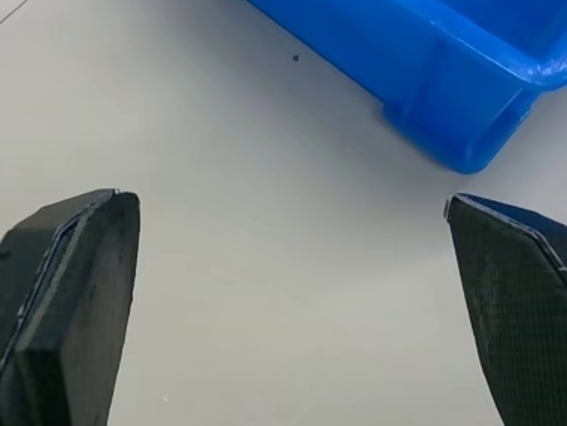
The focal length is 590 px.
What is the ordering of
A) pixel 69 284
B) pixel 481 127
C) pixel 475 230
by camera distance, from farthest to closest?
pixel 481 127 > pixel 475 230 > pixel 69 284

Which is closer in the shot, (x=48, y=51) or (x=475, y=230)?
(x=475, y=230)

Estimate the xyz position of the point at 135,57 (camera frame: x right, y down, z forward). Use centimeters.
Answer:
(-6.6, -6.9, 25.5)

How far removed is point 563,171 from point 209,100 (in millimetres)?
147

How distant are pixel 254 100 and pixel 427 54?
84 mm

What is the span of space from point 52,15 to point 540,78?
214 millimetres

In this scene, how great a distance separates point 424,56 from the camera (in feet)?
0.620

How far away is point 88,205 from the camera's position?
76mm

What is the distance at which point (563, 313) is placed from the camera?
2.59 inches

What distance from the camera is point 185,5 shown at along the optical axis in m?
0.262

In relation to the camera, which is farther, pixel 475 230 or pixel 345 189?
pixel 345 189

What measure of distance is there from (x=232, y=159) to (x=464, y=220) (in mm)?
154

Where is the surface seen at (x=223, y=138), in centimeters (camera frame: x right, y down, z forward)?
(-2.5, -3.1, 24.0)

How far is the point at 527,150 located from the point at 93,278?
0.206 m

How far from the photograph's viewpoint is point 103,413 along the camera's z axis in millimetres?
76

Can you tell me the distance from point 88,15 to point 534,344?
0.251 meters

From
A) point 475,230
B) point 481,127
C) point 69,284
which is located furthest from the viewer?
point 481,127

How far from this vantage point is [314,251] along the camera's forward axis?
22.2 cm

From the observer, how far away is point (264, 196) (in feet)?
0.760

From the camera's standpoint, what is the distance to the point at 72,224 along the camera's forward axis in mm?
71

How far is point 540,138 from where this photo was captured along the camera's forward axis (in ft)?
0.773

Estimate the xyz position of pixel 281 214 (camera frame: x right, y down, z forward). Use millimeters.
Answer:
(-1, 1, 229)

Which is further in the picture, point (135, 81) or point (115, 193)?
point (135, 81)
